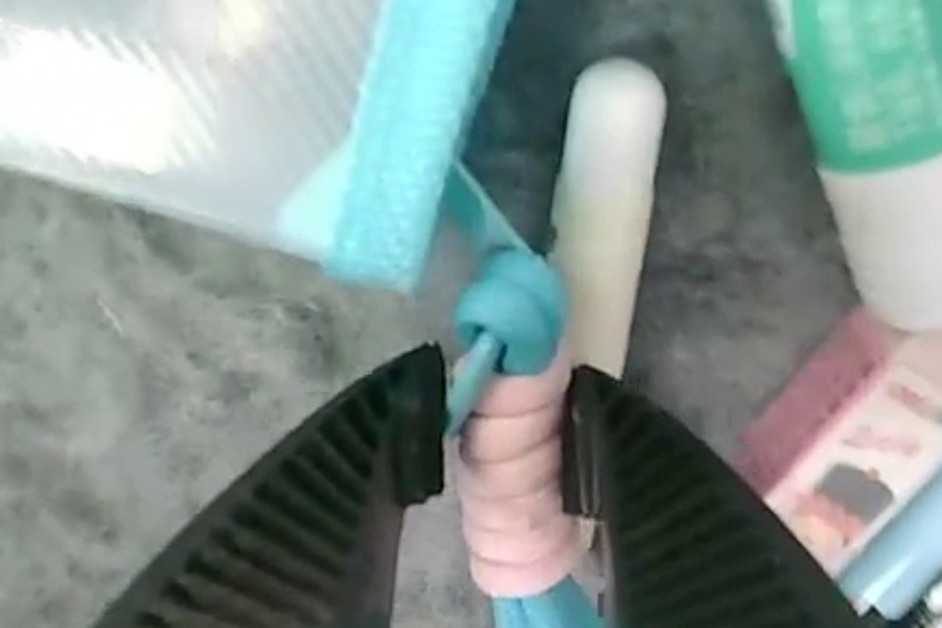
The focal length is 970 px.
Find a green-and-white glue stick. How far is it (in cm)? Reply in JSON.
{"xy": [860, 1], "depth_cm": 10.1}
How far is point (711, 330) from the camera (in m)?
0.134
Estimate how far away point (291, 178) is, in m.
0.125
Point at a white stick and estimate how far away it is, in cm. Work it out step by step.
Position in the image: (609, 195)
Edge pixels: (576, 362), (627, 59)
Size in pixels = sqrt((627 - 576)^2 + (362 - 59)^2) = 307 px
True size ≈ 3.7 cm
Distance = focal length * true size / size in pixels = 970 * 3.7 / 307 = 11.7 cm
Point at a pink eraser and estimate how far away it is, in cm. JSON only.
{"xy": [871, 442], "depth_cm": 12.3}
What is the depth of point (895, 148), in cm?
10.7
